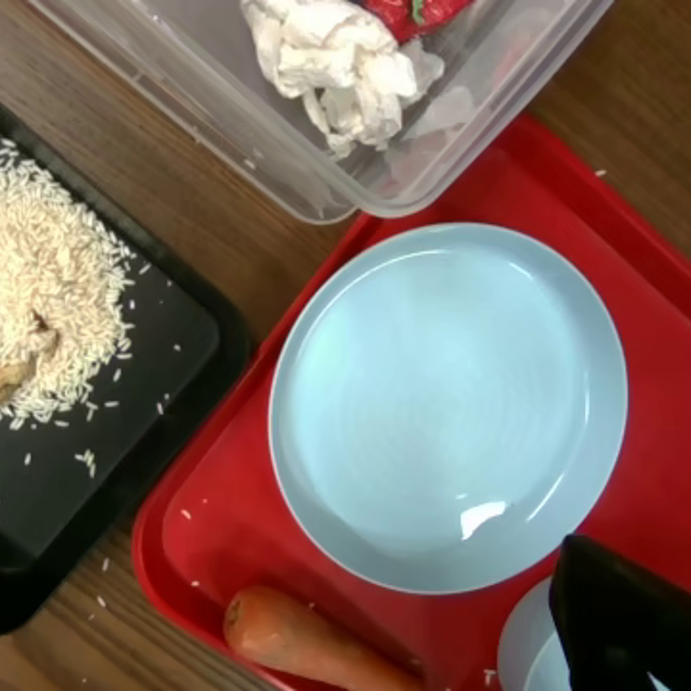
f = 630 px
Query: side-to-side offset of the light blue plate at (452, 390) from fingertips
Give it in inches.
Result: Right 4.0 in.
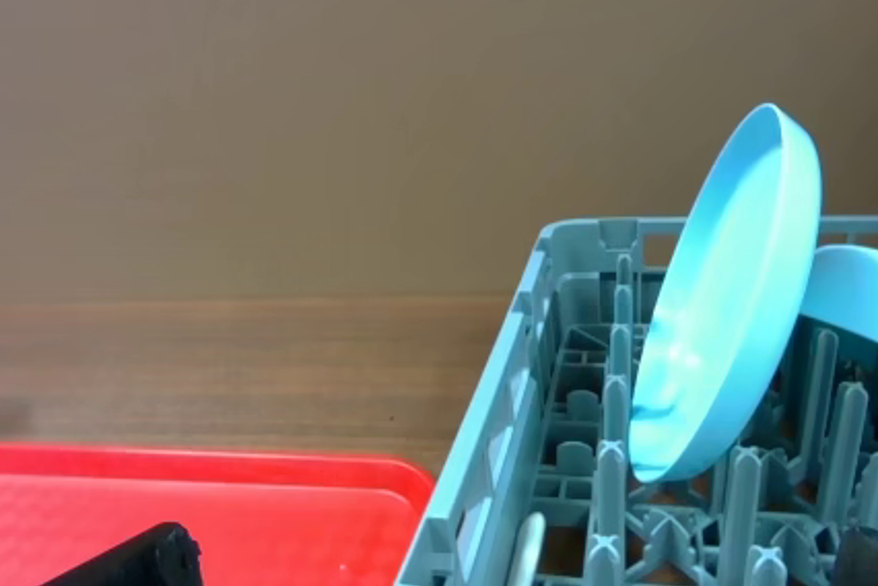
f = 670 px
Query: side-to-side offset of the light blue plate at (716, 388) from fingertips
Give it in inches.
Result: Right 2.9 in.
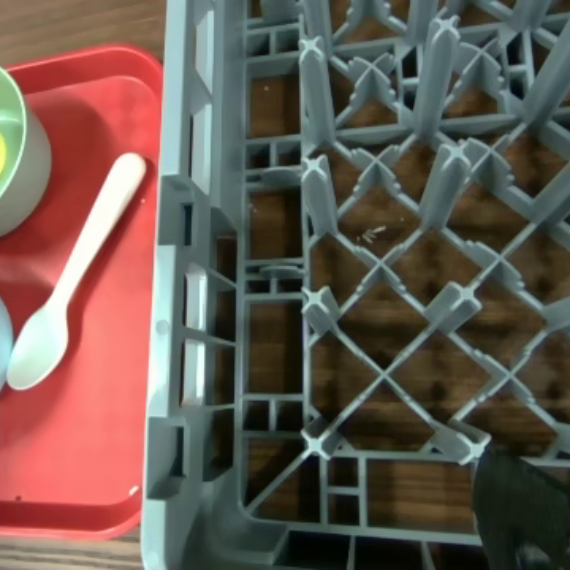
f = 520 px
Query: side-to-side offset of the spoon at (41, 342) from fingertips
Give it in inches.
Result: Left 4.5 in.
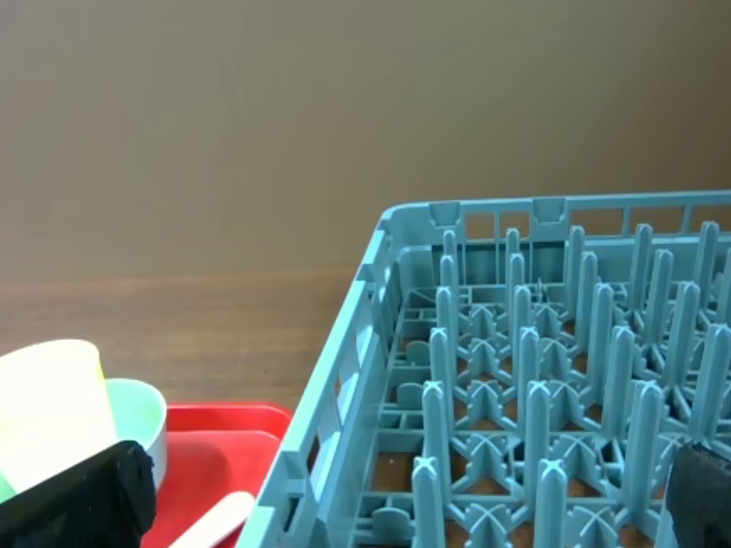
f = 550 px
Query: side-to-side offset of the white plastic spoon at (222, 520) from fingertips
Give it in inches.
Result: Left 4.3 in.
